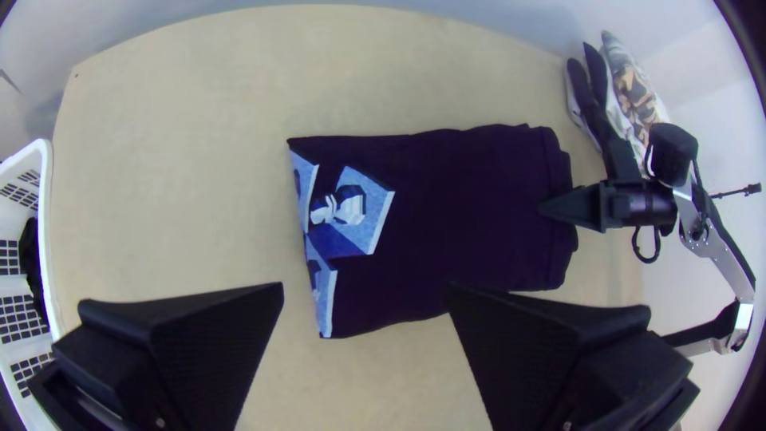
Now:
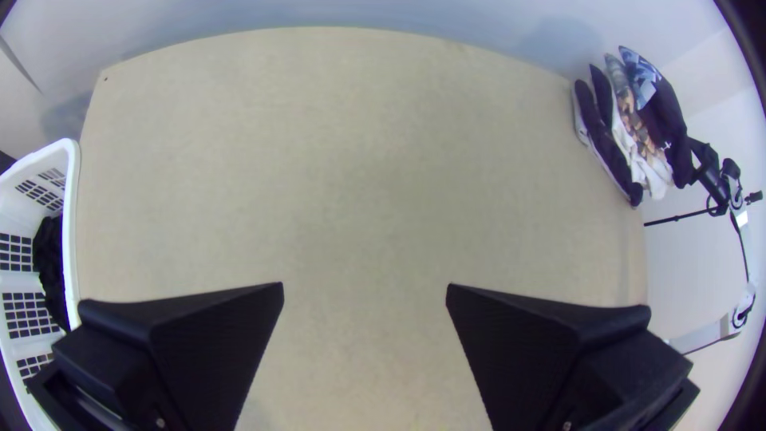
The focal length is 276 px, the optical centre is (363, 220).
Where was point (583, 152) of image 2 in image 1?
[577, 133]
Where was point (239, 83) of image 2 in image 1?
[213, 72]
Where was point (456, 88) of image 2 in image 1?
[443, 68]
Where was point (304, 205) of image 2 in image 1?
[283, 196]
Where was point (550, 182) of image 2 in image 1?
hidden
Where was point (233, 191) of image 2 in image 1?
[209, 185]
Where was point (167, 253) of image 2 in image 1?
[147, 253]
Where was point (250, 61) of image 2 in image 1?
[224, 48]
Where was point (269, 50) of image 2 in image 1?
[244, 36]
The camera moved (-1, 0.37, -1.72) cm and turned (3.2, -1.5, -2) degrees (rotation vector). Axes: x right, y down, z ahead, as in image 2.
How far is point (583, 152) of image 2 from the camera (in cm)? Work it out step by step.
Match in image 1: (577, 133)
Lens distortion: too large to triangulate
Depth ≈ 42.1 cm
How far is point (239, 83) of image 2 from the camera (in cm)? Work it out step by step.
Match in image 1: (213, 72)
Lens distortion: too large to triangulate
Depth ≈ 28.7 cm
